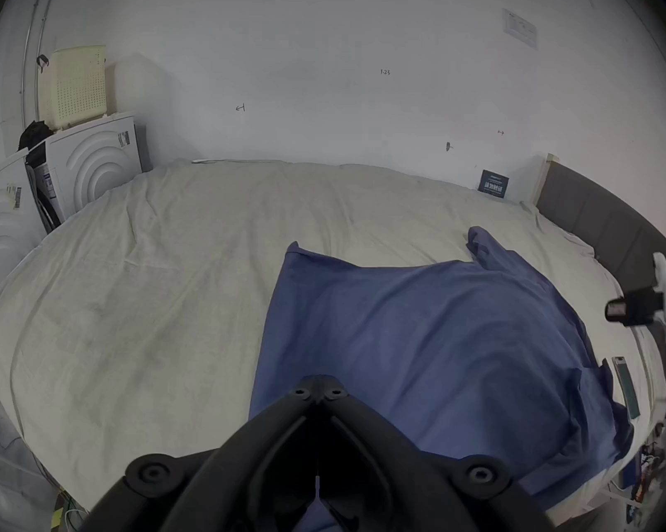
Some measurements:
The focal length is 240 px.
1. checking depth order, point [501, 162] or point [207, 305] nearer the camera?
(A) point [501, 162]
(B) point [207, 305]
(B) point [207, 305]
2. camera to point [461, 217] longer than camera to point [414, 358]?
(A) No
(B) Yes
(B) Yes
3. How far is it from point [501, 162] over to point [414, 358]?
(A) 410.1 centimetres
(B) 120.7 centimetres
(C) 222.5 centimetres
(D) 65.5 centimetres
(B) 120.7 centimetres
4. Work out whether point [309, 141] or point [176, 181] is the more distant one.
(A) point [176, 181]
(B) point [309, 141]
(B) point [309, 141]
5. Estimate depth: point [454, 153].
(A) 95.6 centimetres
(B) 46.7 centimetres
(A) 95.6 centimetres
6. Based on this photo, what's the distance between point [176, 181] and point [207, 305]?
(A) 102.2 centimetres
(B) 66.5 centimetres
(B) 66.5 centimetres
